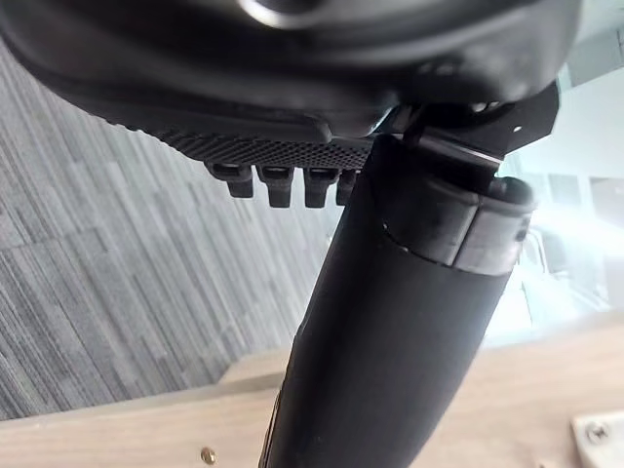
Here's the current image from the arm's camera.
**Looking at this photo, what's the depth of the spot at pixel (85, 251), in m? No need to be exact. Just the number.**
0.77

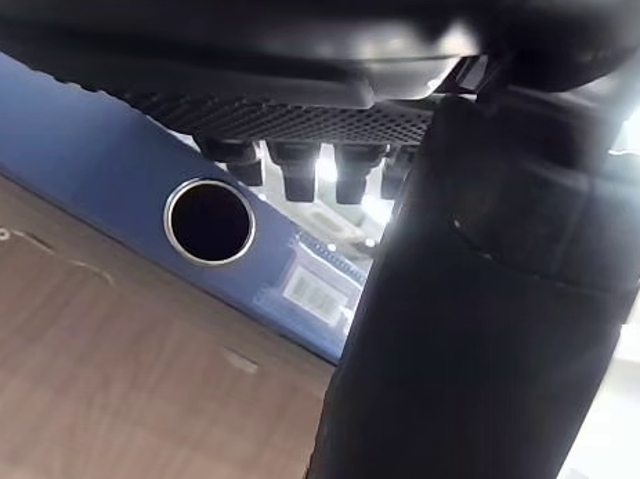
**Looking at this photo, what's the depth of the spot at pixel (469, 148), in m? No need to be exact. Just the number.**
0.05

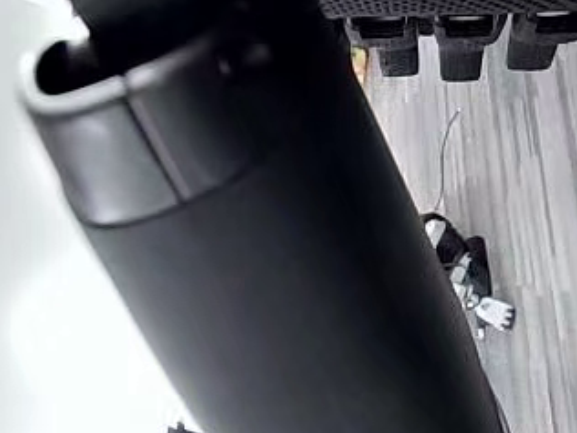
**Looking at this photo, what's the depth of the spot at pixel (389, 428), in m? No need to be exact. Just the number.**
0.07

